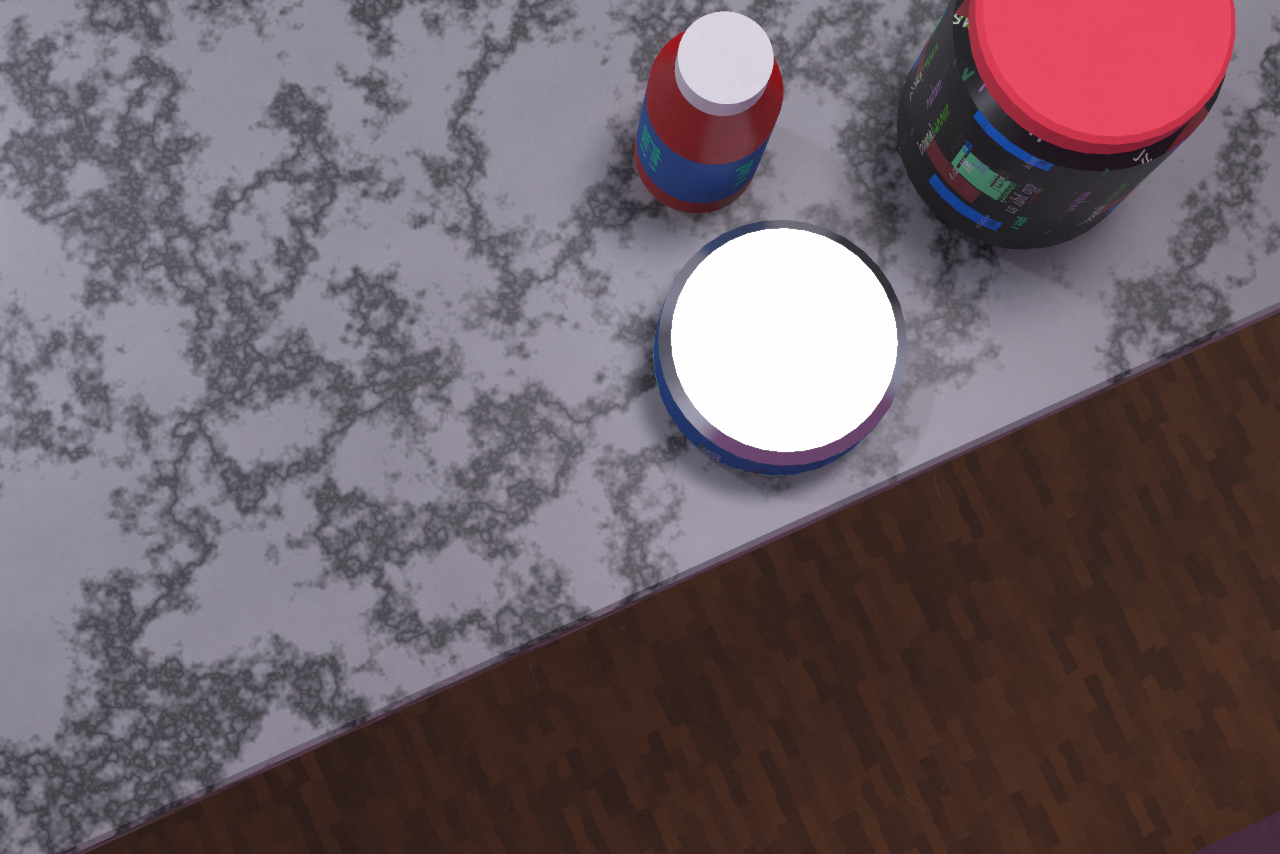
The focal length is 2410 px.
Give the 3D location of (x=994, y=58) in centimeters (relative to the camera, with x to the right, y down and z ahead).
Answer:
(10.8, -11.2, 73.2)

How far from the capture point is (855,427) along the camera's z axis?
81.0 centimetres

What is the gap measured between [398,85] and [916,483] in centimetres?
83.7

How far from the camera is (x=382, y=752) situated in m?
1.580

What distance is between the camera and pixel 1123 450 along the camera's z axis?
164.2 centimetres

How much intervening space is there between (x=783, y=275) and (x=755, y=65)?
9.2 centimetres

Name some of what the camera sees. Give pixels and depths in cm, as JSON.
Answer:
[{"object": "bottle", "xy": [708, 113], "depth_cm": 75.9}]

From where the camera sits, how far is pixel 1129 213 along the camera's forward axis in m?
0.864

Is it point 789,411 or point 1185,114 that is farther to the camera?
point 789,411

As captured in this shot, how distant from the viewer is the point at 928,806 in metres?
1.596

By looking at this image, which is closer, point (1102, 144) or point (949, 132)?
point (1102, 144)

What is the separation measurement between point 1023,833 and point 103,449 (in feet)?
3.029

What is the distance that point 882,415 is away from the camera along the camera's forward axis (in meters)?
0.815

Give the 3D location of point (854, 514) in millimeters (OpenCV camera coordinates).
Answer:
(145, 59, 1624)

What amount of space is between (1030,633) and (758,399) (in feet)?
2.796

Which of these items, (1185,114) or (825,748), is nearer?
(1185,114)

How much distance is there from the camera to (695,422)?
0.810 m

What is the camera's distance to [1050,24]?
73.4cm
